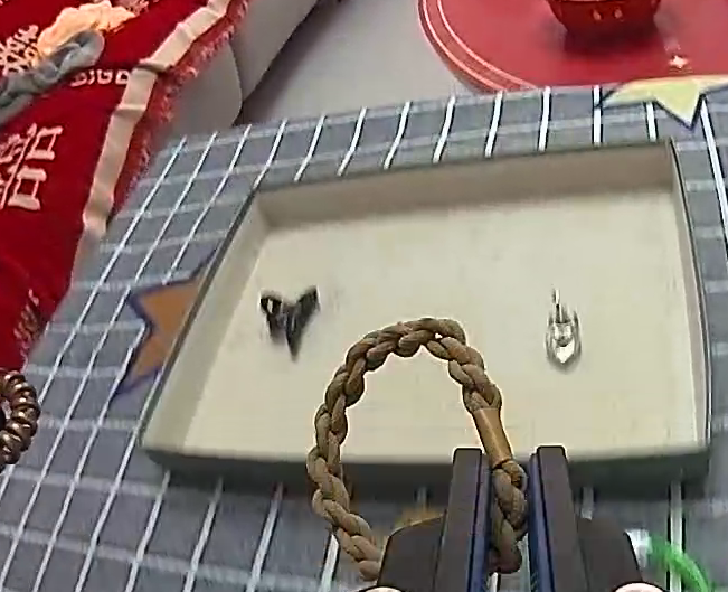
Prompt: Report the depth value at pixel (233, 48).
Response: 1.547 m

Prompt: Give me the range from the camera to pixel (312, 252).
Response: 0.466 m

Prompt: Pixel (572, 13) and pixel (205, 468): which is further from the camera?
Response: Pixel (572, 13)

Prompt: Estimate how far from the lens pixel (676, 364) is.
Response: 0.309 m

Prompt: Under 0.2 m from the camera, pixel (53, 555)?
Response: No

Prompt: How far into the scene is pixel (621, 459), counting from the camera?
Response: 0.259 m

